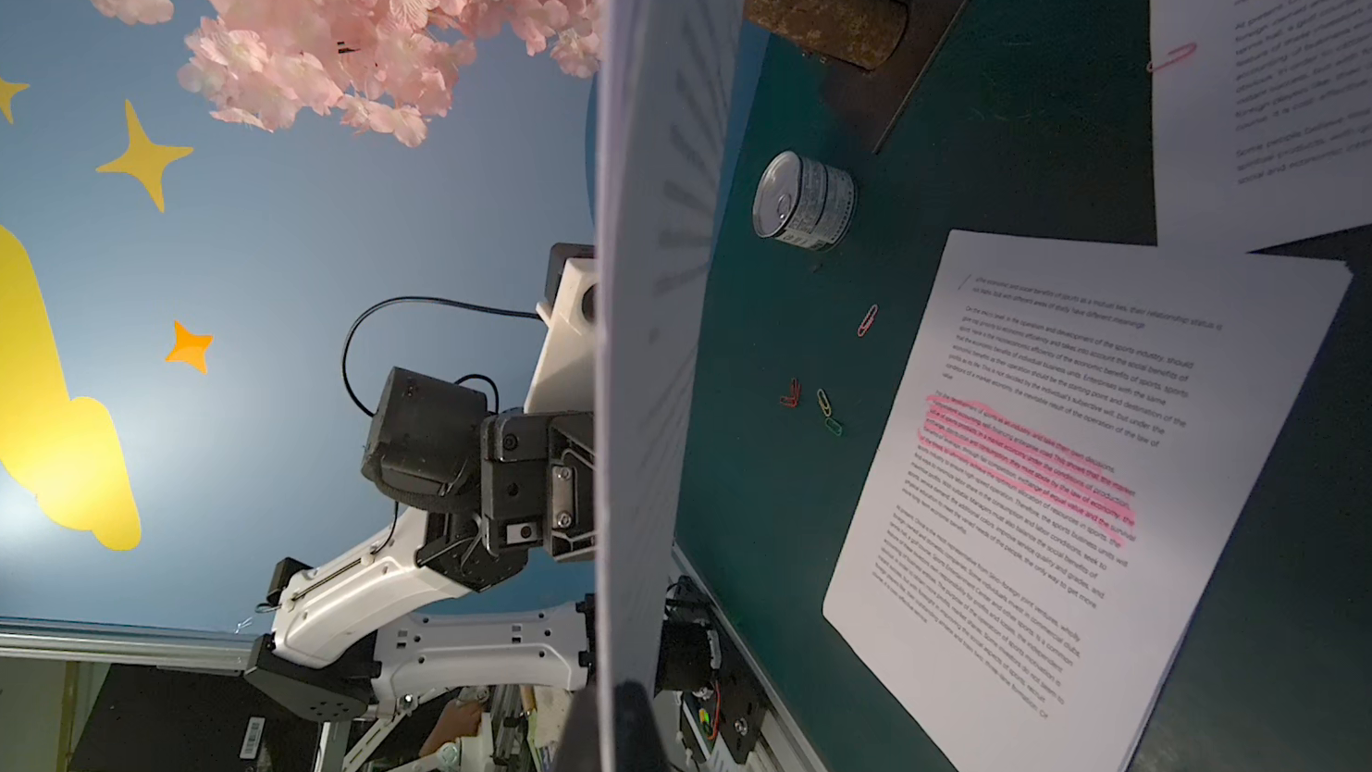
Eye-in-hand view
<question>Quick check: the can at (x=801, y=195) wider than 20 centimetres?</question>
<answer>No</answer>
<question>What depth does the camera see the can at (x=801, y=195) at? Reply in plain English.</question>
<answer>The estimated depth of the can at (x=801, y=195) from the camera is 55.6 centimetres.</answer>
